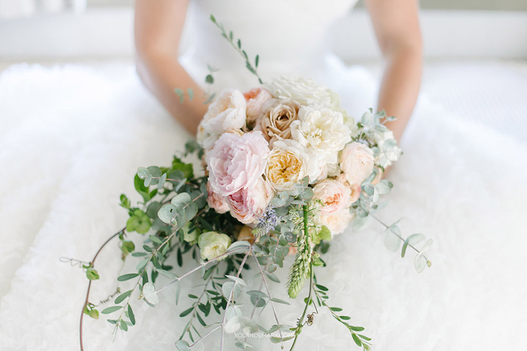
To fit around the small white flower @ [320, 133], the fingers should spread 0.07 m.
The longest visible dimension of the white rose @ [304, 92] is 0.11 m.
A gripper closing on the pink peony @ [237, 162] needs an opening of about 0.09 m.
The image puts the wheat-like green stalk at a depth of 0.84 m.
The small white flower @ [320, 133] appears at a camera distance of 0.86 m.
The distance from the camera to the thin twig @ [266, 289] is 0.86 m.
